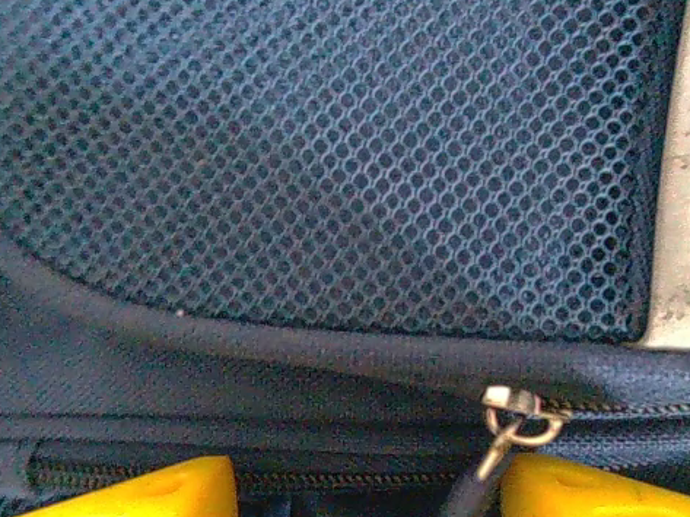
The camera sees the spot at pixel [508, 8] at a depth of seven centimetres.
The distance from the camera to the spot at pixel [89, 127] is eight centimetres.
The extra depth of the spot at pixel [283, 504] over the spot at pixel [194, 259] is two centimetres.
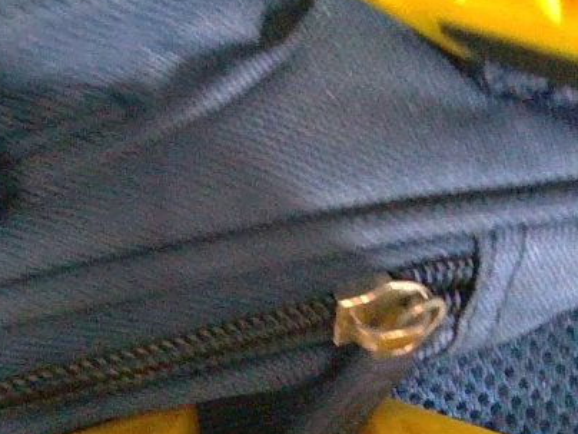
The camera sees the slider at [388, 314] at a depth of eight centimetres.
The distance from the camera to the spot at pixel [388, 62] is seven centimetres.
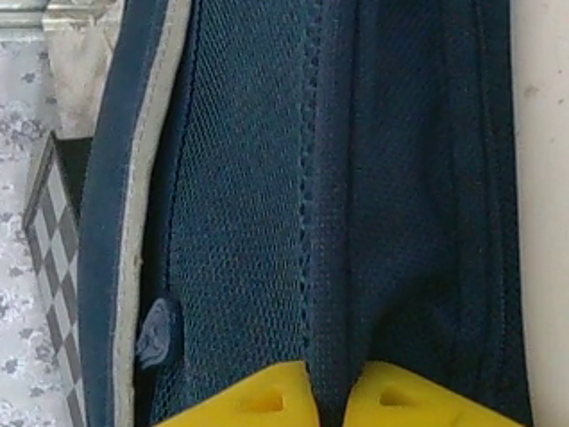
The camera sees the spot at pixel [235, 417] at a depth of eight centimetres.
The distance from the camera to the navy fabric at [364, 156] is nine centimetres.
